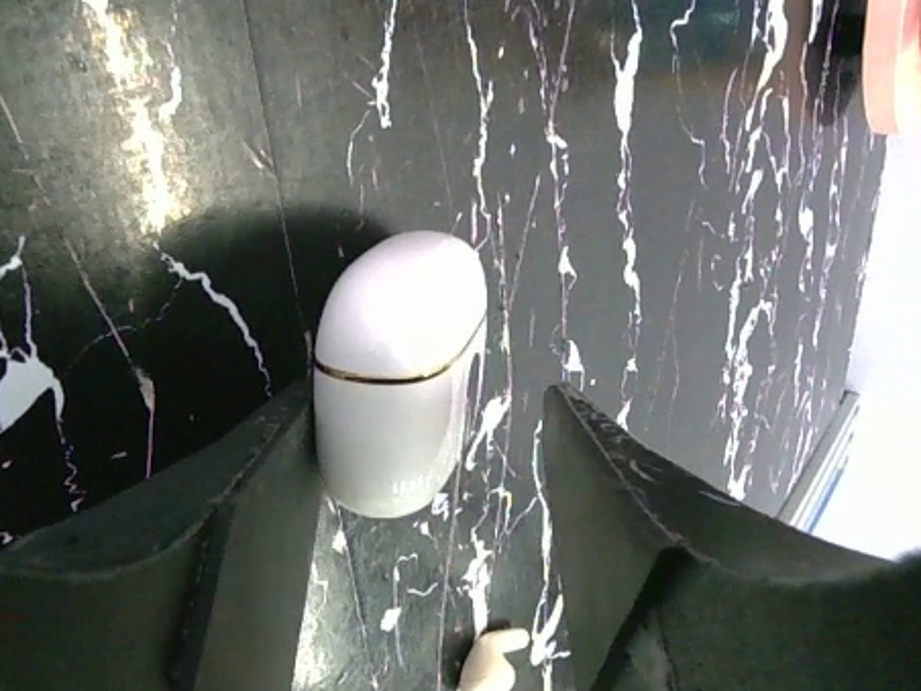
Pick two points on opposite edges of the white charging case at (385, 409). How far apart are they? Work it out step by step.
Real size: about 4.9 cm
Endpoints: (364, 515), (423, 232)
Size in the image = sqrt((423 - 364)^2 + (515 - 232)^2) = 289 px
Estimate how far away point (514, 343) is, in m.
0.210
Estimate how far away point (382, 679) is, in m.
0.198
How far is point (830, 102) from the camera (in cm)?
40.1
